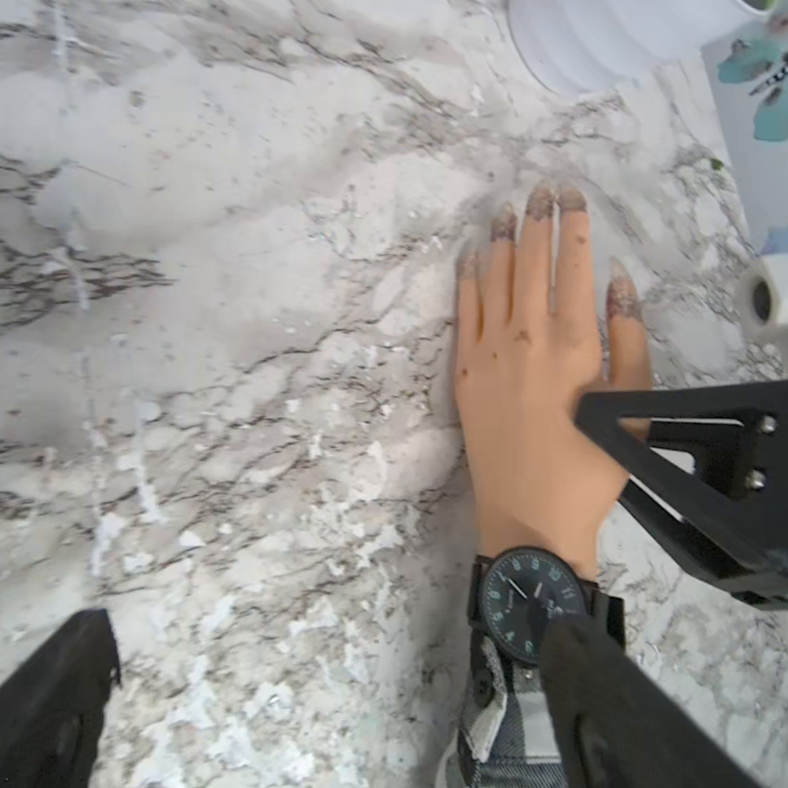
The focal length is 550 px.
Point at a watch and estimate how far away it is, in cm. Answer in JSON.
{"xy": [526, 587], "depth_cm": 21.8}
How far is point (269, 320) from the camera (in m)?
0.245
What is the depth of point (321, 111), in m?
0.284
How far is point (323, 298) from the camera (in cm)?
26.2
